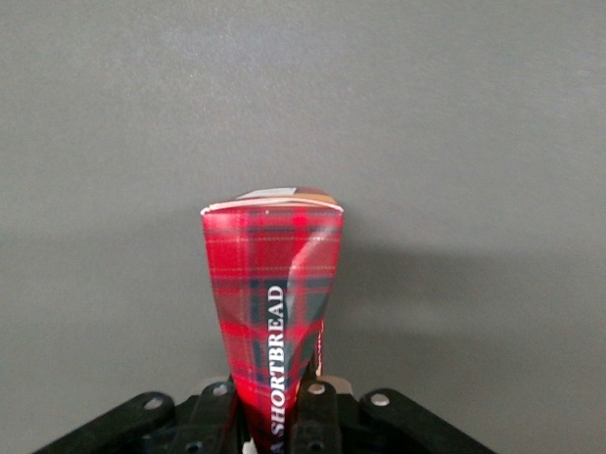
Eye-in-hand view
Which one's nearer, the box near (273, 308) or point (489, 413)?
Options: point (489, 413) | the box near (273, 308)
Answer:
the box near (273, 308)
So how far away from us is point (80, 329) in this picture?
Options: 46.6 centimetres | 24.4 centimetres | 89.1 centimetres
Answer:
24.4 centimetres
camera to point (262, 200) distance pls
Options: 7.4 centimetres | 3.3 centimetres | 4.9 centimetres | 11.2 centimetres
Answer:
11.2 centimetres
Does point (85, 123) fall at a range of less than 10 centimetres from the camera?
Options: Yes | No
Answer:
No
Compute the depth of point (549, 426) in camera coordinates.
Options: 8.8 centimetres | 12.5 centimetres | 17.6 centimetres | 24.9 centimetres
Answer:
24.9 centimetres
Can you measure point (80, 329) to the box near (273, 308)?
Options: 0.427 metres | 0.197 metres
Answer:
0.197 metres
